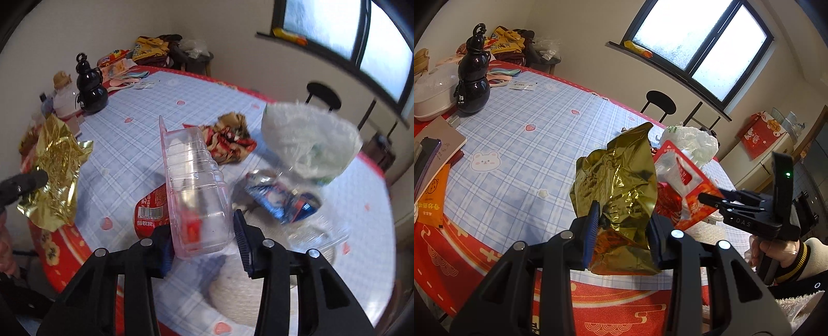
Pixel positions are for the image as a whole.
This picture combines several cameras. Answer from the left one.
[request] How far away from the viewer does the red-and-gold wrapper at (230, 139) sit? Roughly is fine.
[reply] 289 mm.
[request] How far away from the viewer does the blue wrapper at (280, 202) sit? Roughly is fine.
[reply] 202 mm.
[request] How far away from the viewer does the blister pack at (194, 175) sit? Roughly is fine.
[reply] 121 mm.
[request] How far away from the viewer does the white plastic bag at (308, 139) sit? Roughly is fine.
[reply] 231 mm.
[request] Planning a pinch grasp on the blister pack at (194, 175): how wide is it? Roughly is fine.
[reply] 46 mm.
